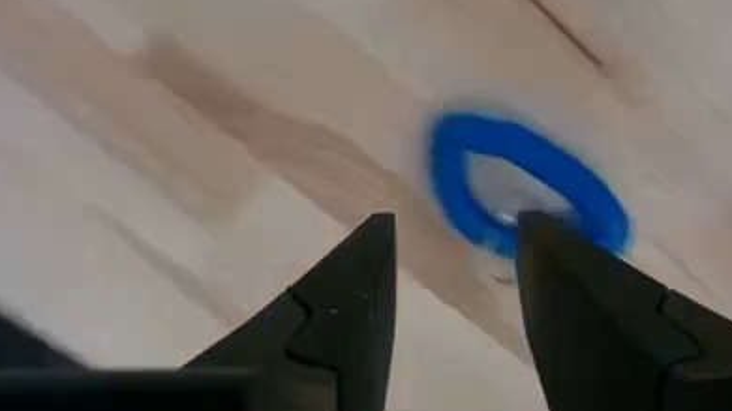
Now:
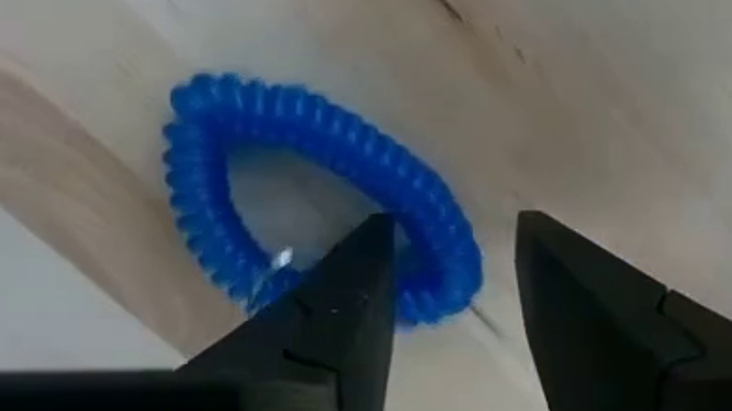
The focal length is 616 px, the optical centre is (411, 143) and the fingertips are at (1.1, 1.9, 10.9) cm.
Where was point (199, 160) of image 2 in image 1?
[454, 171]
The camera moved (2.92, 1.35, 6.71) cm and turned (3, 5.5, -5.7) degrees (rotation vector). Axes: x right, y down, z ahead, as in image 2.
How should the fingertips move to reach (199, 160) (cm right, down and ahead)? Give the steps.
In image 1: (454, 171)
Lens distortion: small
Corrected for the turn = (454, 171) rotated by (-3, -5.5, 5.7) degrees = (390, 205)
Shift in x = 390 - 199 = 191 px
Pixels from centre = 390 - 411 = -21 px
Depth = (focal length * move right - pixels from centre * move ahead) / shift = (616 * 2.92 - (-21) * 6.71) / 191 = (1798.72 - (-140.91)) / 191 = 1939.63 / 191 = 10.2 cm
Right of the camera = (x - centre x) * depth / focal length = (199 - 411) * 10.2 / 616 = -3.5 cm
Down from the camera = (y - centre y) * depth / focal length = (160 - 143) * 10.2 / 616 = 0.3 cm
Offset = (right, down, depth) - fingertips = (-3.5, 0.3, 10.2) - (1.1, 1.9, 10.9) = (-4.6, -1.6, -0.7) cm
Between the fingers? maybe
